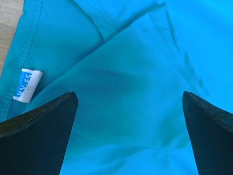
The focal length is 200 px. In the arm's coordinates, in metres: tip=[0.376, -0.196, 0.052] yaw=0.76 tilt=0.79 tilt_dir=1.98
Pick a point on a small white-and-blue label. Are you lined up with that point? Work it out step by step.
Small white-and-blue label: at (27, 85)
Where the gripper would land, going straight down: (118, 87)
Gap right in the image ≈ -0.074 m
Gap up in the image ≈ 0.008 m
Image right, in the arm's axes = (cos(yaw), sin(yaw)) = (cos(0.76), sin(0.76)) = (0.725, 0.689)
Image up, in the arm's axes = (-sin(yaw), cos(yaw)) = (-0.689, 0.725)
Move = gap right · image right + gap up · image up = -0.074 · (0.725, 0.689) + 0.008 · (-0.689, 0.725) = (-0.059, -0.045) m
New position = tip + move = (0.376, -0.196) + (-0.059, -0.045) = (0.317, -0.241) m
Distance to move = √((-0.059)² + (-0.045)²) = 0.074 m
Lined up (within 0.02 m)? 0.074 ≥ 0.02, so no
